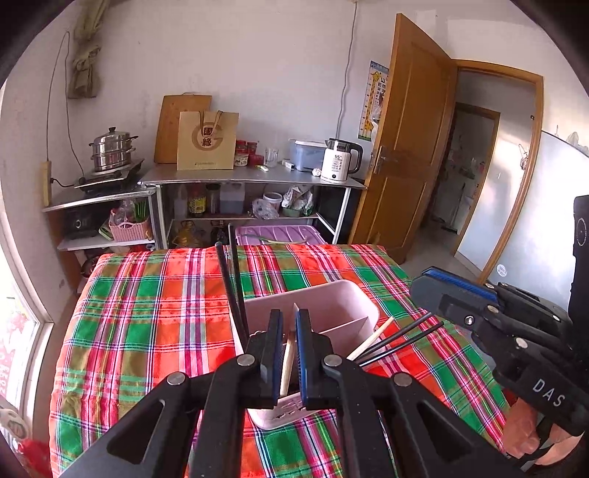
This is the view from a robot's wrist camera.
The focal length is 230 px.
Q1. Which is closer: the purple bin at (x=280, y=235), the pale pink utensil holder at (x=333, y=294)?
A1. The pale pink utensil holder is closest.

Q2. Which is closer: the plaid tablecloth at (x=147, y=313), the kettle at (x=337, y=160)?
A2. The plaid tablecloth is closest.

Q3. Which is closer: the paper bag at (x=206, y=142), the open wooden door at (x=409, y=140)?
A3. The paper bag is closest.

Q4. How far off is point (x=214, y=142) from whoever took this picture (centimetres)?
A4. I'd estimate 101.1 centimetres.

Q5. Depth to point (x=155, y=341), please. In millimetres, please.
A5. Depth: 285 millimetres.

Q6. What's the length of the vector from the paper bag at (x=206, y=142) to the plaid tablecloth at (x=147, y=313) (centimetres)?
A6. About 97.8 centimetres, straight-line.

